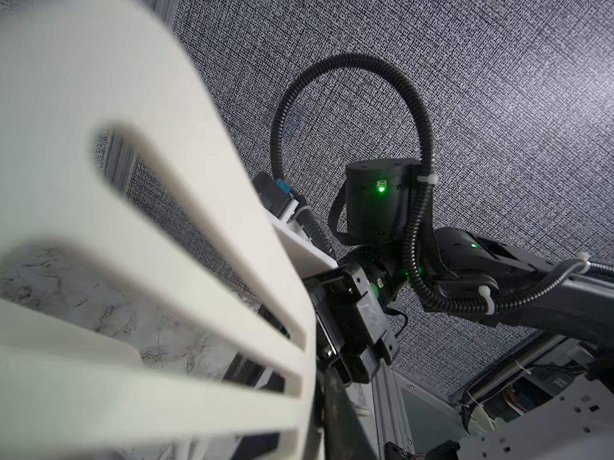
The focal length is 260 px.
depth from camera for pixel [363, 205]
About 20.6 cm

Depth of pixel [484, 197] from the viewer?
About 51.0 cm

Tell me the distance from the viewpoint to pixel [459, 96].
About 45.5 cm

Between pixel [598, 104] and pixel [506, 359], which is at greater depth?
Pixel [506, 359]

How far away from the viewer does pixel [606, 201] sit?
About 49.1 cm

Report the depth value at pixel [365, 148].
About 50.2 cm

